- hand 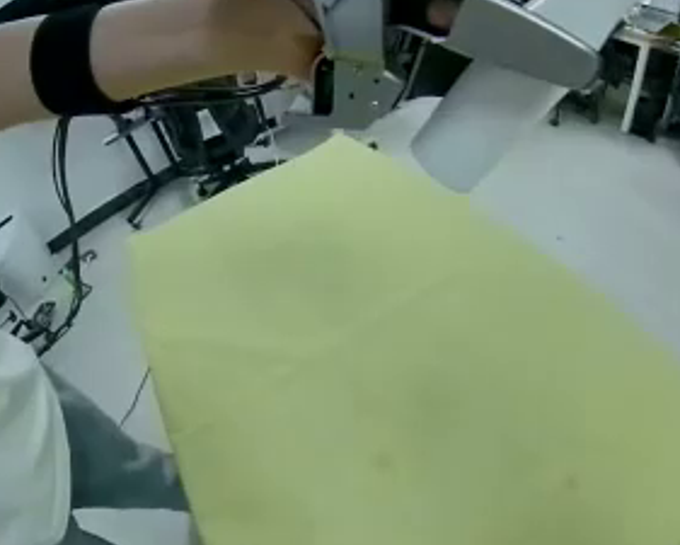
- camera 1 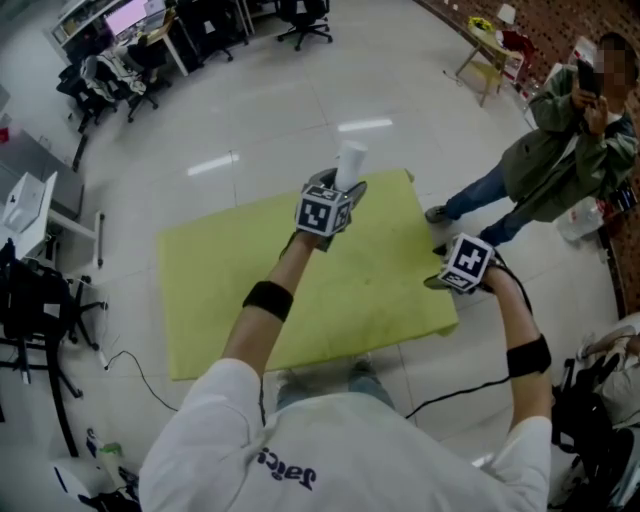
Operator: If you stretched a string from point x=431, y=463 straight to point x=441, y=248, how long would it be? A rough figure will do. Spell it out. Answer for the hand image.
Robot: three hundred thirty-two millimetres
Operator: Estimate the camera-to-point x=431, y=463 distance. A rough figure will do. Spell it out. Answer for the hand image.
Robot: three hundred twenty-two millimetres
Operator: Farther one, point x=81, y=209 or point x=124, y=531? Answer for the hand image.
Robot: point x=81, y=209
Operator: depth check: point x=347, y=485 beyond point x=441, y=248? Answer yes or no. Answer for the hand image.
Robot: no
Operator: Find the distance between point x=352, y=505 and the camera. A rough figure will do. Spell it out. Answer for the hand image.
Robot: three hundred nine millimetres
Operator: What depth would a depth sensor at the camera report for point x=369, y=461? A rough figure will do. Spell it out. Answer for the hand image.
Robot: three hundred thirty-nine millimetres
